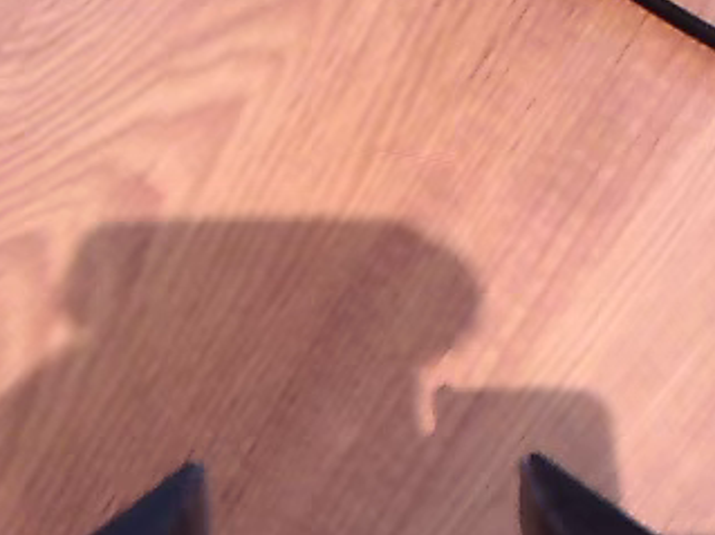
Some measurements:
i need the depth for the spot at pixel column 671, row 520
(in centimeters) Roughly is fine. Don't use digits. twenty-one centimetres
Estimate the camera's range to the spot at pixel column 418, row 36. (in centimeters) Roughly is fine. Don't use digits. twenty-five centimetres
how far away is the spot at pixel column 32, row 406 from the camera in this shot
(in centimeters) Roughly is fine. Don't use digits. twenty-three centimetres
How far off is the spot at pixel column 3, row 5 from whoever took this picture, in centimeters? Roughly is fine. Don't use digits. twenty-seven centimetres
